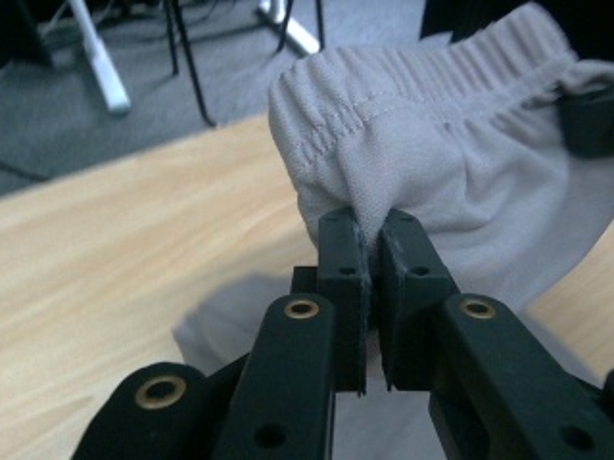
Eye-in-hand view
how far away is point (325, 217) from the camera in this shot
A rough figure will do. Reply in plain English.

Along the camera's viewing axis, point (325, 217) is 4in out.

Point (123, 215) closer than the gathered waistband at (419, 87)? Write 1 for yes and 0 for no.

0

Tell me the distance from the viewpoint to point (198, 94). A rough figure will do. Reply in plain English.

Point (198, 94) has a depth from the camera of 50in.

